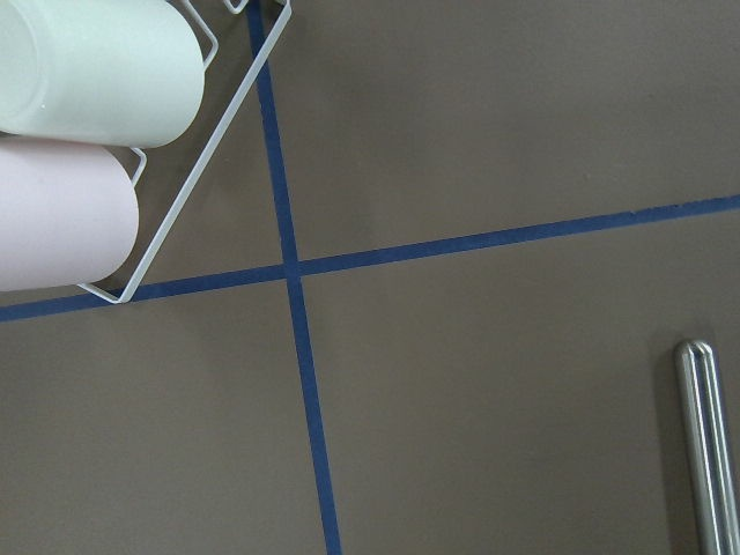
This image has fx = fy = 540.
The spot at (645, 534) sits 36 cm from the camera.
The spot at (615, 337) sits 36 cm from the camera.
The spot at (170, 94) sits 25 cm from the camera.
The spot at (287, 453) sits 36 cm from the camera.
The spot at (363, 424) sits 36 cm from the camera.
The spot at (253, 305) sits 36 cm from the camera.
